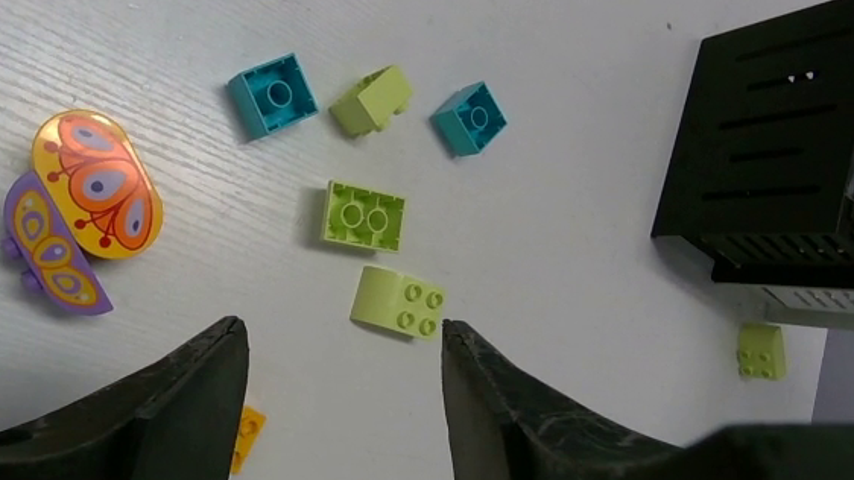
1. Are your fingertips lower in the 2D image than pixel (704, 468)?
No.
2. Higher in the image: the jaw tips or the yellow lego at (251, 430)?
The jaw tips are higher in the image.
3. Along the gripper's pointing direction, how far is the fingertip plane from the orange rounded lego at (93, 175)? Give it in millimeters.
Approximately 99 millimeters.
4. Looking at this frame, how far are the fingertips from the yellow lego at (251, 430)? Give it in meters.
Approximately 0.17 meters.
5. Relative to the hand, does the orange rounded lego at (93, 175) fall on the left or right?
My answer: left.
